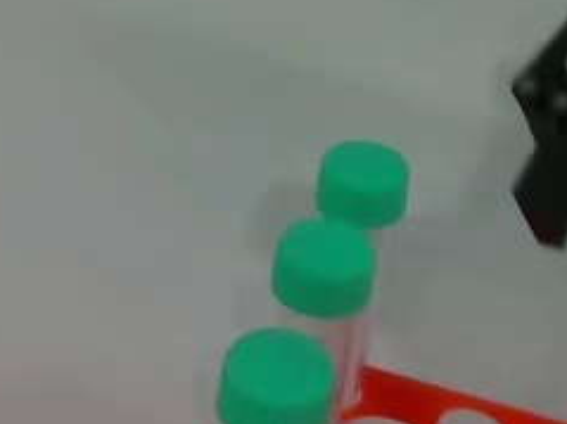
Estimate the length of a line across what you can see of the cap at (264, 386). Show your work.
True span ≈ 2.1 cm
Opposite edges: (220, 377), (332, 400)
Apparent span = √((332 − 220)² + (400 − 377)²) = 114 px
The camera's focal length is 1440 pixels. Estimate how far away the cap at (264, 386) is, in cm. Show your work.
Depth = focal length × true span ÷ apparent span = 1440 × 2.1 ÷ 114 = 26.5 cm
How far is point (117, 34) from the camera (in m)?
0.61
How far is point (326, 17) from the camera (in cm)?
66.1
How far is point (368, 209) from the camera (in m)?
0.32
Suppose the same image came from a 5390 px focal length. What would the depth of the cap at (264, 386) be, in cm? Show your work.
Depth = focal length × true span ÷ apparent span = 5390 × 2.1 ÷ 114 = 99.3 cm
